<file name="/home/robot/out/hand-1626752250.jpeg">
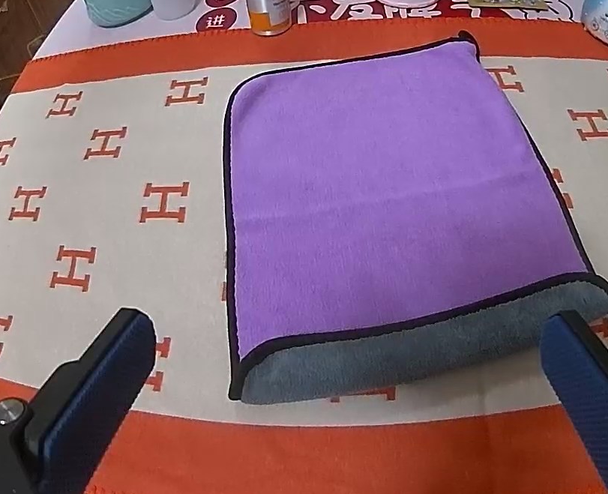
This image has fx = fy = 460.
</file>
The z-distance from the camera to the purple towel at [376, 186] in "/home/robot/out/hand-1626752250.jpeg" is 39 cm.
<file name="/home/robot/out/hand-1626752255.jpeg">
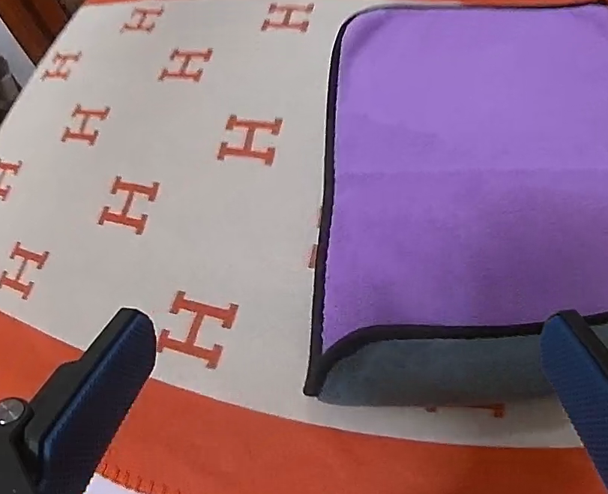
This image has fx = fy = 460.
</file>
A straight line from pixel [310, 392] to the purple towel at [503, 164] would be 20 cm long.
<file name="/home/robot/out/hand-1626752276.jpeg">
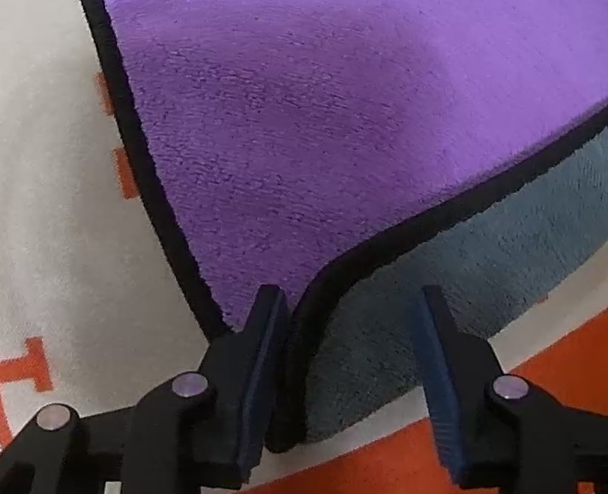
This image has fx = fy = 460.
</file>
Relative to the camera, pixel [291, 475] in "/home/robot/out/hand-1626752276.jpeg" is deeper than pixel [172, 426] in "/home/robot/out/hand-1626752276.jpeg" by 6 cm.
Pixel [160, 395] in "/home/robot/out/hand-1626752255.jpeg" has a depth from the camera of 28 cm.
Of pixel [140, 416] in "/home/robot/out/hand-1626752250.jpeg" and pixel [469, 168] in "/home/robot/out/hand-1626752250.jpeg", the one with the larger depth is pixel [469, 168] in "/home/robot/out/hand-1626752250.jpeg".
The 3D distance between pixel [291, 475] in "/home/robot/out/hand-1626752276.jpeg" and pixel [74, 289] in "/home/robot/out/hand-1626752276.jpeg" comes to 9 cm.
